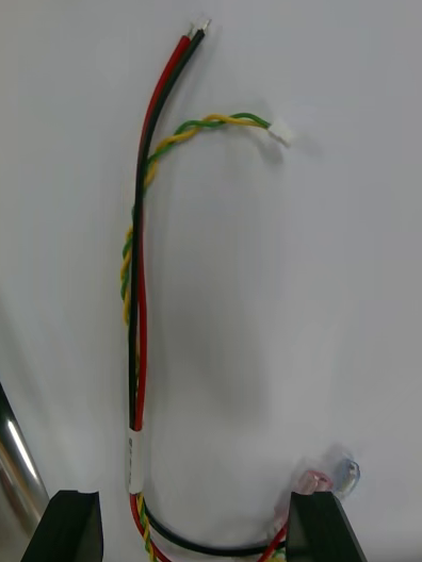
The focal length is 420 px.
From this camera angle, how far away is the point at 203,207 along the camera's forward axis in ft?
0.34

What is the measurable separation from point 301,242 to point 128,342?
0.173ft

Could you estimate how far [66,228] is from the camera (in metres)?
0.10

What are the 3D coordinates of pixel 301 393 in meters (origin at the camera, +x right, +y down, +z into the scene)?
(0.026, 0.032, 0.119)

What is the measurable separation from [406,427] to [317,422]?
0.03m

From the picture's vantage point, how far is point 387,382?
119 mm

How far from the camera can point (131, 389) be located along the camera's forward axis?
0.12 metres

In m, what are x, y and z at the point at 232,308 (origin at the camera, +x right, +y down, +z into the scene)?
(0.006, 0.007, 0.112)

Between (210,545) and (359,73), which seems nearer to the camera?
(359,73)

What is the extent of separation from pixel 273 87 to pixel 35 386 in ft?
0.33

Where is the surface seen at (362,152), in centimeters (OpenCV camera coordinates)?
(3.6, -3.0, 10.1)

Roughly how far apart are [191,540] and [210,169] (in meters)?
0.12

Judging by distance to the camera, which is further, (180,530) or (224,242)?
(180,530)

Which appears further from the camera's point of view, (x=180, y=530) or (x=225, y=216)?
(x=180, y=530)

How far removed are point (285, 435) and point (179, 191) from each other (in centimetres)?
7.7

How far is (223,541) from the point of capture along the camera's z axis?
0.445 ft

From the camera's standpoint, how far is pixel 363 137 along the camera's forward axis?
0.10m

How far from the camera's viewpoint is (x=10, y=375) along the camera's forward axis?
4.60 inches

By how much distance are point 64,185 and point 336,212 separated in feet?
0.22

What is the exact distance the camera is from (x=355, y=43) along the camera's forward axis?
94 millimetres

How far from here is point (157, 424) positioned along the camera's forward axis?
0.12 metres
